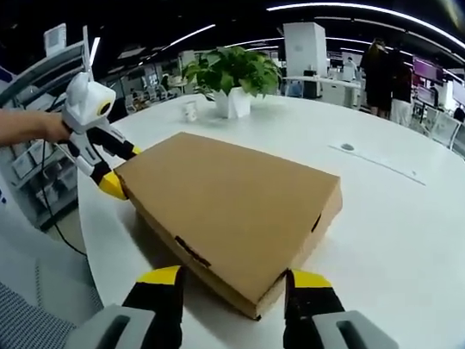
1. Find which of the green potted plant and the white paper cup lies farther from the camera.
the white paper cup
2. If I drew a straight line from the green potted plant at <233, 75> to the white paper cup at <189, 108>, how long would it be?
24.9 cm
